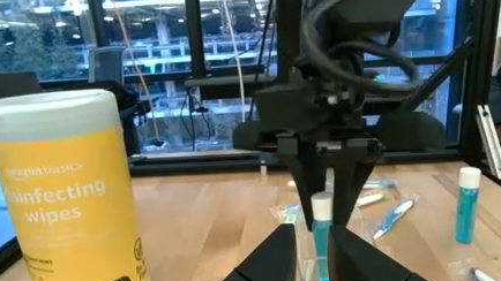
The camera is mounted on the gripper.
From the camera's view, which side of the gripper, left or right, is opposite the side the yellow cylindrical canister is on? right
If the image were spun half a turn in its own plane, would the yellow cylindrical canister lie to the right or left of the white cap @ (x=470, y=175)? right
Discarding the one that sits lower in the picture, which of the yellow cylindrical canister or the white cap @ (x=470, y=175) is kept? the yellow cylindrical canister
A curtain is raised over the photo from its bottom edge. Which of the white cap @ (x=470, y=175) or the yellow cylindrical canister gets covered first? the white cap
